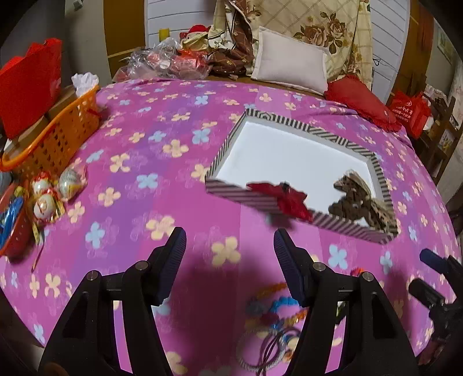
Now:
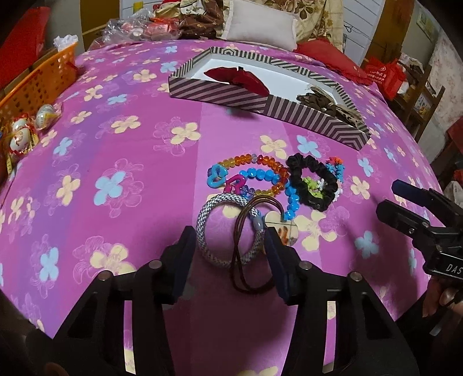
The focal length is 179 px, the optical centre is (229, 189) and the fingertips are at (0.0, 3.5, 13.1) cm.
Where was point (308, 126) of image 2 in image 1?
[342, 231]
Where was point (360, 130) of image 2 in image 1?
[389, 233]
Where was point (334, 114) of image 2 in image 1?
[369, 211]
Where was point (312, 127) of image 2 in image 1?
[346, 232]
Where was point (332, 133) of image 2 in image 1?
[363, 236]
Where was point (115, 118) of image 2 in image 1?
[149, 214]
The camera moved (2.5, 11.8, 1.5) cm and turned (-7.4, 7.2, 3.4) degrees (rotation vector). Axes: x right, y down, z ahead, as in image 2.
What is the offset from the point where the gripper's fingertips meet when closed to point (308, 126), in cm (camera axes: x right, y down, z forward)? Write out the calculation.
Match in image 1: (342, 231)
Lens distortion: too large to triangulate
Depth ≈ 23.6 cm
Right of the camera ≈ 11.9 cm
Down from the camera ≈ -9.4 cm
Offset = (right, down, depth) - fingertips = (11.9, -9.4, 23.6) - (0.0, 3.5, 13.1) = (11.9, -12.9, 10.5) cm
Is that point where the fingertips would close? no
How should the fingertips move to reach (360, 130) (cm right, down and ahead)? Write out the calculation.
Match in image 1: (389, 233)
Lens distortion: too large to triangulate
Depth ≈ 20.9 cm
Right of the camera ≈ 20.3 cm
Down from the camera ≈ -9.0 cm
Offset = (right, down, depth) - fingertips = (20.3, -9.0, 20.9) - (0.0, 3.5, 13.1) = (20.3, -12.5, 7.8) cm
Is that point where the fingertips would close? no
